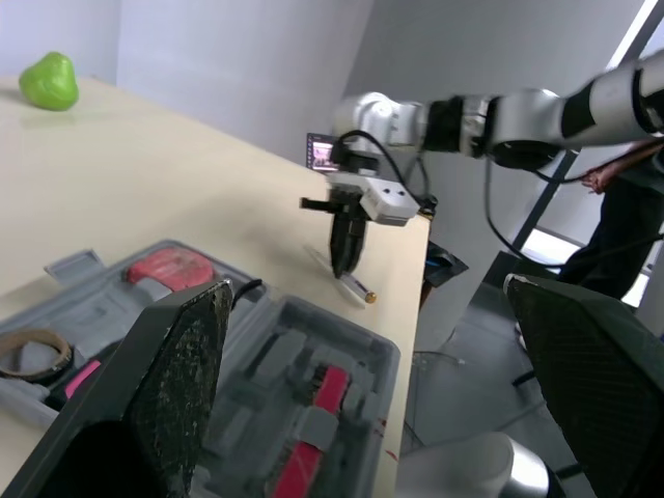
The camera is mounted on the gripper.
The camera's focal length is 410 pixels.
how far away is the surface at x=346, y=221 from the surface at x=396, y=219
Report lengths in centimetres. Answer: 5.5 cm
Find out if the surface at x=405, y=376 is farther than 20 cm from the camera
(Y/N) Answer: Y
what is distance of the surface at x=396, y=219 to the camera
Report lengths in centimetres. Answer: 38.5 cm
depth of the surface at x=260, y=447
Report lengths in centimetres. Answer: 23.4 cm
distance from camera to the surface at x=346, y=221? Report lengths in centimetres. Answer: 41.4 cm
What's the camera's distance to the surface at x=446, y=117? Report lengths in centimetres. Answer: 41.6 cm
